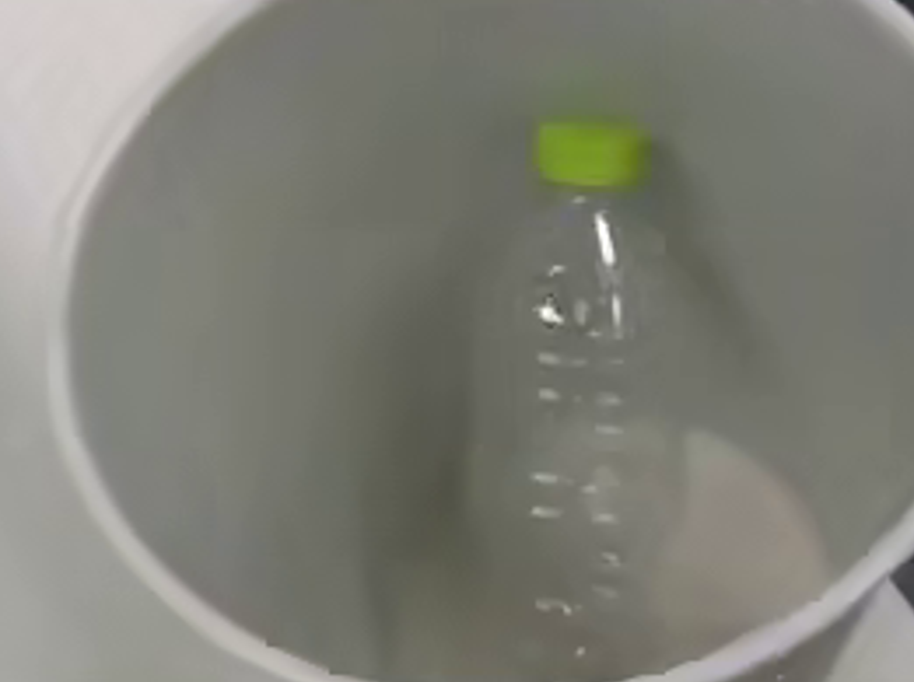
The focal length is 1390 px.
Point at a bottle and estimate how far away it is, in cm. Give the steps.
Pixel: (576, 445)
Opposite edges: (474, 405), (674, 405)
Size in the image = 674 - 474 = 200 px
Real size: about 5.8 cm
Distance = focal length * real size / size in the image = 1390 * 5.8 / 200 = 40.3 cm
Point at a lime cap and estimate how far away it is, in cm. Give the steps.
Pixel: (555, 152)
Opposite edges: (534, 155), (646, 155)
Size in the image = 646 - 534 = 112 px
Real size: about 3.0 cm
Distance = focal length * real size / size in the image = 1390 * 3.0 / 112 = 37.2 cm
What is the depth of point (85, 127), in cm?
62.0
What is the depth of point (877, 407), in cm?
39.7
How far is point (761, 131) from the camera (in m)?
0.372
